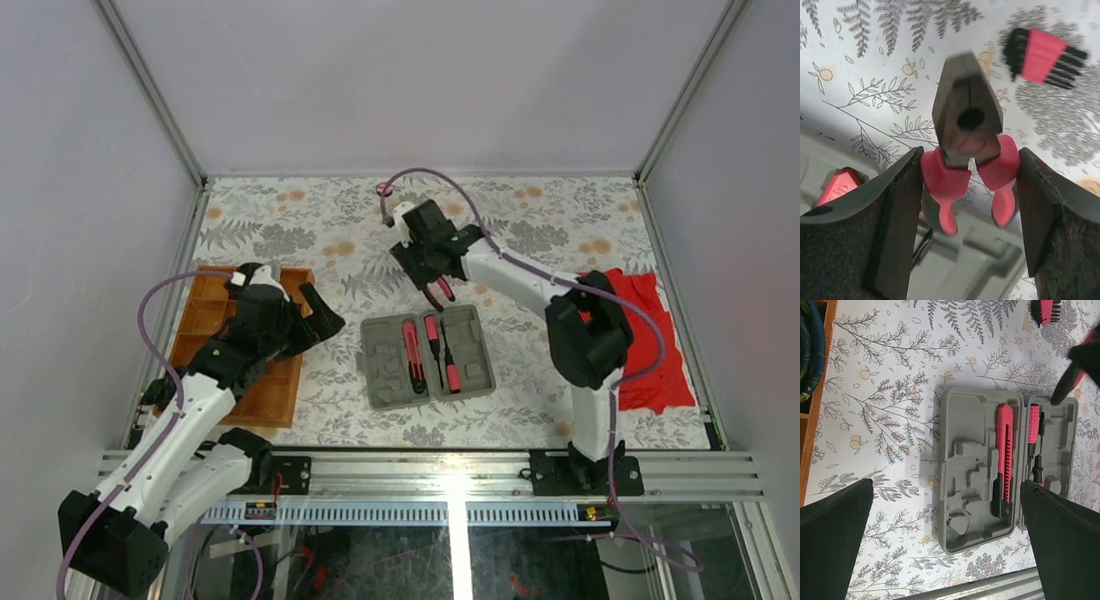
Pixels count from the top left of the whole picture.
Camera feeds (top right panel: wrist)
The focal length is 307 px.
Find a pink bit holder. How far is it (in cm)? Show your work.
Position in the image: (1043, 58)
Edges: (1003, 49), (1084, 65)
Size in pixels = √((1084 − 1003)² + (65 − 49)²) = 83 px
Real size ≈ 6.2 cm
Distance from the camera = focal length × real size ÷ size in pixels = 307 × 6.2 ÷ 83 = 22.9 cm
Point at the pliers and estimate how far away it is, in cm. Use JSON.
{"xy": [967, 114], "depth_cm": 10.7}
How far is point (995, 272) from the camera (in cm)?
24.2
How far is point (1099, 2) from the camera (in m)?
0.223
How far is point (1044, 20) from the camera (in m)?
0.221
